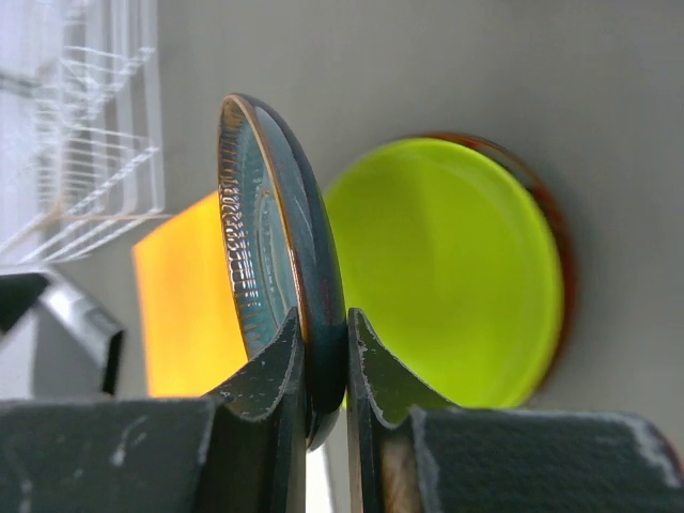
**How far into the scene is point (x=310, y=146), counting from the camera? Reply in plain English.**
The depth of point (x=310, y=146) is 302 millimeters.

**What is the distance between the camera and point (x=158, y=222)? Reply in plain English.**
Seen from the camera, point (x=158, y=222) lies at a depth of 443 millimeters.

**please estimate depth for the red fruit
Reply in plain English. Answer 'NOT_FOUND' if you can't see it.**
NOT_FOUND

